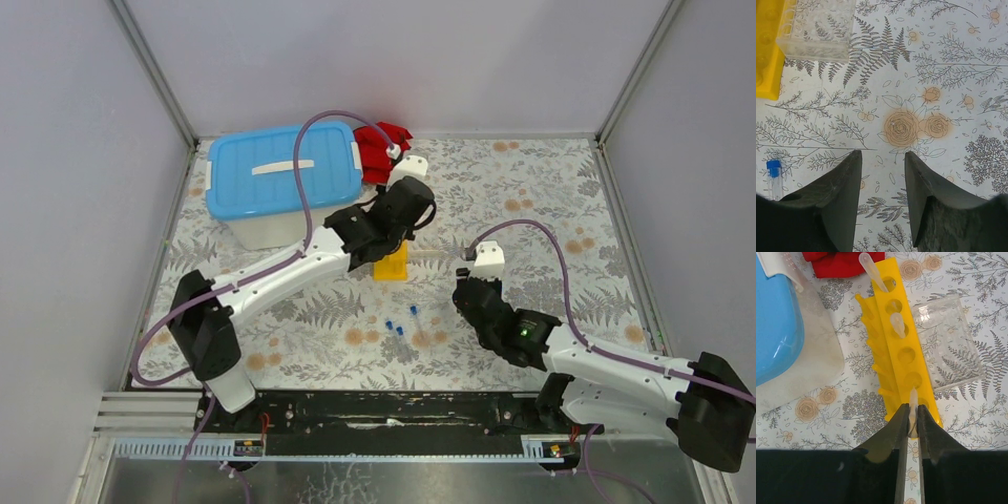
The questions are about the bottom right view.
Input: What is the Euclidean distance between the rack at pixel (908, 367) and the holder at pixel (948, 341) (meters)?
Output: 0.121 m.
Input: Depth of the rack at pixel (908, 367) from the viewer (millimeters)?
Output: 267 mm.
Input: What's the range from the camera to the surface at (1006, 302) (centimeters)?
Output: 33.8 cm.
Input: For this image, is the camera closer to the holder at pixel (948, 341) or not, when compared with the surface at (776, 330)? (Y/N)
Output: N.
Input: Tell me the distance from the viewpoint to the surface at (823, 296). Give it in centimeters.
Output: 41.2 cm.
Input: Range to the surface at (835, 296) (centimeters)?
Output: 40.7 cm.
